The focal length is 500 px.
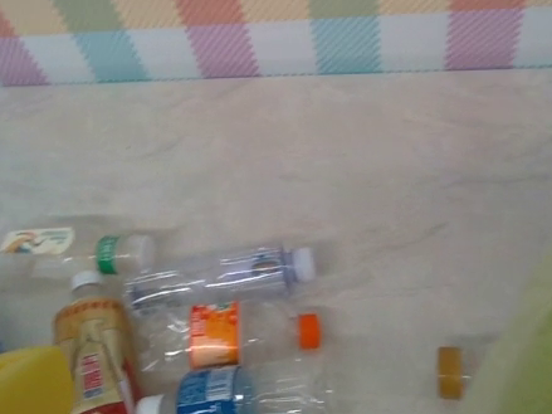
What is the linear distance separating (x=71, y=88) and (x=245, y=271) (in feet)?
1.489

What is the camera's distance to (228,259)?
0.528 metres

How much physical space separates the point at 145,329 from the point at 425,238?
0.284m

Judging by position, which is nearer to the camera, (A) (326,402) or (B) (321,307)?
(A) (326,402)

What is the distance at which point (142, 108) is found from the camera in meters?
0.705

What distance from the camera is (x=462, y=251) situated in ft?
1.588

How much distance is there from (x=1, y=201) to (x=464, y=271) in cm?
56.3

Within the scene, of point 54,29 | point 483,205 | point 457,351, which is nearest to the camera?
point 457,351

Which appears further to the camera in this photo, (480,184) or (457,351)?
(480,184)

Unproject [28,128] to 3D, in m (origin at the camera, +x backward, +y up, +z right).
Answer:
(-0.726, 0.113, -0.356)

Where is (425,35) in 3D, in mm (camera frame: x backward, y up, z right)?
(-617, 221, 194)

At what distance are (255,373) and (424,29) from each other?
45.9 cm

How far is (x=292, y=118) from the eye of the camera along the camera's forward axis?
63.8 cm

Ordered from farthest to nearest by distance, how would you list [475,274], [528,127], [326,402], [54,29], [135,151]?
1. [54,29]
2. [135,151]
3. [528,127]
4. [475,274]
5. [326,402]

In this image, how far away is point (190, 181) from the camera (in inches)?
23.85

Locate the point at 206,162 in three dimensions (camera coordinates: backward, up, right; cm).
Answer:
(-61.9, 5.5, -8.5)

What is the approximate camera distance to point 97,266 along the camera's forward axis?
1.668 ft

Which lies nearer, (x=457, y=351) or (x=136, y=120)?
(x=457, y=351)

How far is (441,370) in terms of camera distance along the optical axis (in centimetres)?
39.1

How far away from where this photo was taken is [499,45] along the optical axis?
61.1 cm

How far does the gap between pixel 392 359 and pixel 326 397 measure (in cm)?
6.7

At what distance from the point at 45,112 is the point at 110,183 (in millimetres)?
203

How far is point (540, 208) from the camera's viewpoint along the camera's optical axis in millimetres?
494
